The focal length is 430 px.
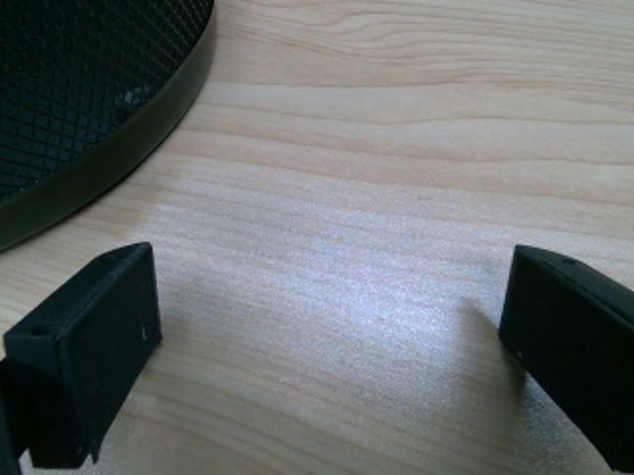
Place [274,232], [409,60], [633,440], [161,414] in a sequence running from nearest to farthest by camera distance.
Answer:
[633,440], [161,414], [274,232], [409,60]

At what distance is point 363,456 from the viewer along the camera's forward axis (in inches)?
3.49

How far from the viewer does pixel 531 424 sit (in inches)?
3.70

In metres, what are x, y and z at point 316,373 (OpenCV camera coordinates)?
(0.000, 0.030, 0.096)

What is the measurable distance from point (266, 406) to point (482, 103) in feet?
0.366

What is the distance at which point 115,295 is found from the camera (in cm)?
6.9

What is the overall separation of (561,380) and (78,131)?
0.112 m

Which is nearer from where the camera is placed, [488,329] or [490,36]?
[488,329]

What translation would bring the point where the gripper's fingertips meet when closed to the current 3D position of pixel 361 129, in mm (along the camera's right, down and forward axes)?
(11, -39, 19)

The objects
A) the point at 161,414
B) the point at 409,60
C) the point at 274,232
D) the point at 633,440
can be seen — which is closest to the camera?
the point at 633,440

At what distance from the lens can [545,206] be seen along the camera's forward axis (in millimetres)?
122

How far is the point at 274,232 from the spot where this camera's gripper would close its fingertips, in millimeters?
16

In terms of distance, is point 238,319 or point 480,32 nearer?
point 238,319

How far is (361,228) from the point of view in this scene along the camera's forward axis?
0.115 meters

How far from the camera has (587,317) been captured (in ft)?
0.226

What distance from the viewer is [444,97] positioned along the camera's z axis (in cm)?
14.0

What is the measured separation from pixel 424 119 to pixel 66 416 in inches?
4.73

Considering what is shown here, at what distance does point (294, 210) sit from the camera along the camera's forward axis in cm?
11.6

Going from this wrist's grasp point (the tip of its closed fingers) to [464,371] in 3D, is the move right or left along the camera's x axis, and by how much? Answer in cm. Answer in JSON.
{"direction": "right", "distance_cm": 3.1}

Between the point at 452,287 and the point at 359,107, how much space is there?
6.3 cm

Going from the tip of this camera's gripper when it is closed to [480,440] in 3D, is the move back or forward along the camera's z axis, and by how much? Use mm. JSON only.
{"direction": "back", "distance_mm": 21}

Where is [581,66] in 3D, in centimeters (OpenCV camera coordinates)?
(9.0, -5.8, 15.1)

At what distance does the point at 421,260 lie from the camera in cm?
11.1

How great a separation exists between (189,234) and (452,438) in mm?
78

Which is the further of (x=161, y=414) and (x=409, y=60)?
(x=409, y=60)

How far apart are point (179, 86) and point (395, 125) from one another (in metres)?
0.065

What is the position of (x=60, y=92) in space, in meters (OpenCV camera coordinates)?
(-0.058, -0.033, 0.094)
